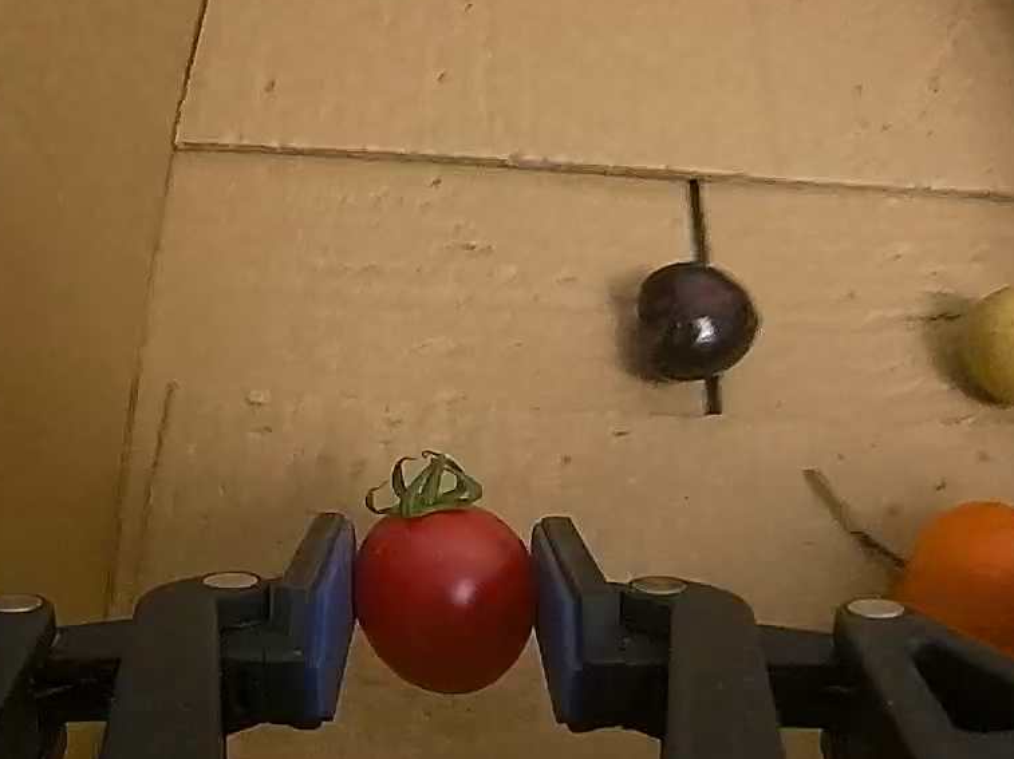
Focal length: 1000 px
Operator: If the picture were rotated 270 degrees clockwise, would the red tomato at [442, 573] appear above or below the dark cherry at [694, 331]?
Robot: Below
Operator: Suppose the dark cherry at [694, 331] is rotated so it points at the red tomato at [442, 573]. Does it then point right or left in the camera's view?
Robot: Left
